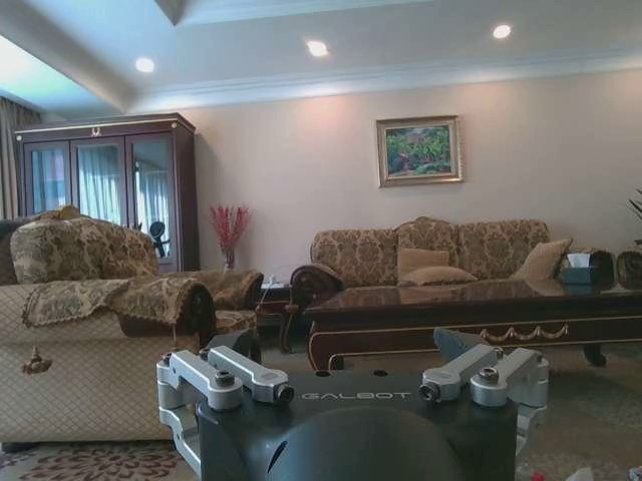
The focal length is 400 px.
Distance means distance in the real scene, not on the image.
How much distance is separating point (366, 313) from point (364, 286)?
172.1cm

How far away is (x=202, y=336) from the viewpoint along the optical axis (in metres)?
1.558

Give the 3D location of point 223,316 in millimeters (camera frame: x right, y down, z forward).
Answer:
(-483, 339, 1915)

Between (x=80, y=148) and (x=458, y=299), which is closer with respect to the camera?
(x=458, y=299)

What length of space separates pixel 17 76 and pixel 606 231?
521.0cm

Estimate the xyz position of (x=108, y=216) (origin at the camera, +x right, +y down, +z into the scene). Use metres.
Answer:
(-1.896, -0.262, 3.478)

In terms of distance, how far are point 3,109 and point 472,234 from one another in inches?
170.44

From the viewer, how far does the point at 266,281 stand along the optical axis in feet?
12.290

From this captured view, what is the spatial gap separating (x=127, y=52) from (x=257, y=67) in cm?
108.1

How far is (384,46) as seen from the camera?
3390 mm

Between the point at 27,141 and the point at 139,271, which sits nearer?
the point at 139,271

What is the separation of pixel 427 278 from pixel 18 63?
11.151ft

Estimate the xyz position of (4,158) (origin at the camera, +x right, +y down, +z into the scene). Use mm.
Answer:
(-2852, -787, 3506)

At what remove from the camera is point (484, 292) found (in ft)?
6.069

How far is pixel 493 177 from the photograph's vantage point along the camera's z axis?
3.682 meters

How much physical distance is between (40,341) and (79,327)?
17.9 cm

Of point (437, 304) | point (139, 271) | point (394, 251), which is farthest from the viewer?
point (394, 251)

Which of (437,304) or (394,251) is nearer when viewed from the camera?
(437,304)

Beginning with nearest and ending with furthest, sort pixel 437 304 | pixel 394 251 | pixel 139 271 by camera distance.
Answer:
pixel 437 304 → pixel 139 271 → pixel 394 251

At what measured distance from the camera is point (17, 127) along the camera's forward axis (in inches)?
139.68

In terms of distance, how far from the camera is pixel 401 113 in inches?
148.21

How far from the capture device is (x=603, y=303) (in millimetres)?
1554

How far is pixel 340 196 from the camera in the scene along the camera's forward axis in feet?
12.365
